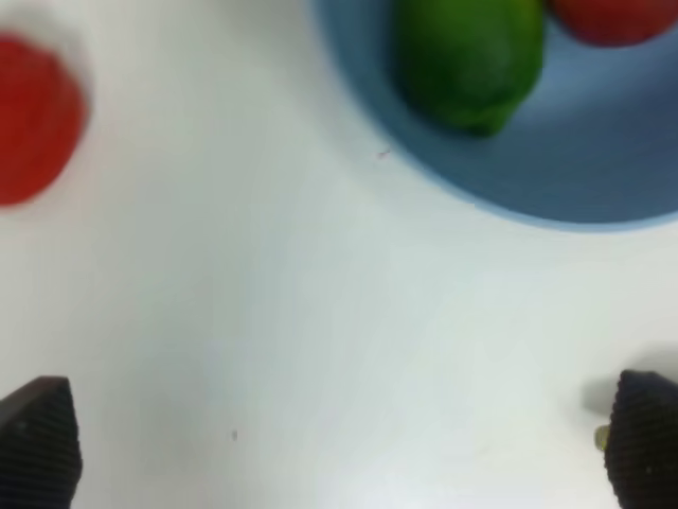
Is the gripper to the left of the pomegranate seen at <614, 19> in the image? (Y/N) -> Y
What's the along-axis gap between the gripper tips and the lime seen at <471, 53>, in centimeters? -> 17.2 centimeters
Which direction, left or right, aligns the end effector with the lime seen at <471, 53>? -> Right
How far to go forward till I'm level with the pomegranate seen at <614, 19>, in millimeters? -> 192 millimeters
